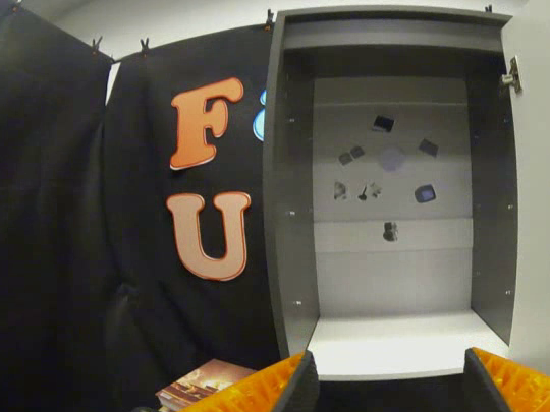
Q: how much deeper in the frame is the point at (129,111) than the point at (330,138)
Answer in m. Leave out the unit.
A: 0.331
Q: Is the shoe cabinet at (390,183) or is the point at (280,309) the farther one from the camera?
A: shoe cabinet at (390,183)
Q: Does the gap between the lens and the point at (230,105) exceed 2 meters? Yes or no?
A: no
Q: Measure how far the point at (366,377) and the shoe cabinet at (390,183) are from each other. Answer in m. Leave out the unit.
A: 0.460
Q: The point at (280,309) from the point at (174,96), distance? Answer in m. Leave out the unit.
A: 0.868
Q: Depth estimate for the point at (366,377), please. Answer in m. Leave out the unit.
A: 0.424
